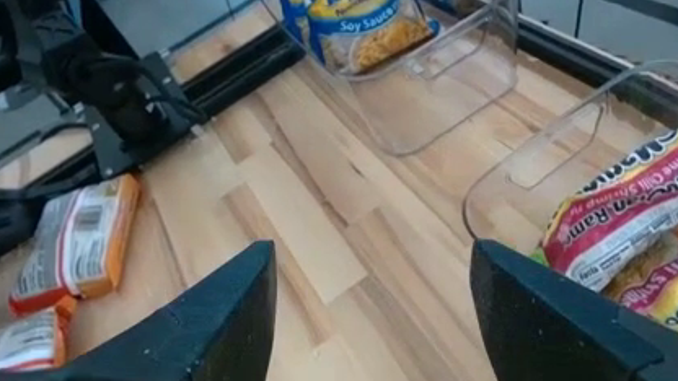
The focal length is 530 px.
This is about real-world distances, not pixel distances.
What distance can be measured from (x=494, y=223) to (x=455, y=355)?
10.8 centimetres

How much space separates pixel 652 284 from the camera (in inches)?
11.29

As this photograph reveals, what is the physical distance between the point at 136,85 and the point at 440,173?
1.146ft

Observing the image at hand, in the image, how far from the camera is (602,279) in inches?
10.94

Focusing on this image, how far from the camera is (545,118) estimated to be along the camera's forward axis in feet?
1.503

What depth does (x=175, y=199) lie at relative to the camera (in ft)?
1.821

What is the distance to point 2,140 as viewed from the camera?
2.424m

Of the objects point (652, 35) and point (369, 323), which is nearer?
point (369, 323)

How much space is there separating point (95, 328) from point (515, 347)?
0.473 m

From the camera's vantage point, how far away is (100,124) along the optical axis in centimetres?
65.5

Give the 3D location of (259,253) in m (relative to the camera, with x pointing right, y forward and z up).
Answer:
(-0.015, 0.098, -0.011)

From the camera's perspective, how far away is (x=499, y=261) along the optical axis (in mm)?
95

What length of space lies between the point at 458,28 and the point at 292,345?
276 mm

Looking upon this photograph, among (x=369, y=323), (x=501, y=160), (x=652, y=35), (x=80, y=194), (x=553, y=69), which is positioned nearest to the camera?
(x=369, y=323)

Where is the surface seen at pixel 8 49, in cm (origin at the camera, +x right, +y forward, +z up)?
(-54.9, 85.3, 23.5)

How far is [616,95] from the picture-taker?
442mm

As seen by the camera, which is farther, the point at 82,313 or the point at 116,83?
the point at 116,83

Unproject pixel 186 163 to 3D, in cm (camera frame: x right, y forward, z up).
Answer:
(-17.1, 58.8, 3.1)

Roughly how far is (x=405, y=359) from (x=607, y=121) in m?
0.255

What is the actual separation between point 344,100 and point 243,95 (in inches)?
5.50

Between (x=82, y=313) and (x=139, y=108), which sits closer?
(x=82, y=313)

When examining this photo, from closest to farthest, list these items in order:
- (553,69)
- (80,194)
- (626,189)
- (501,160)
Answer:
(626,189) < (501,160) < (553,69) < (80,194)

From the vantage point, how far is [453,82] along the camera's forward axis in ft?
1.724
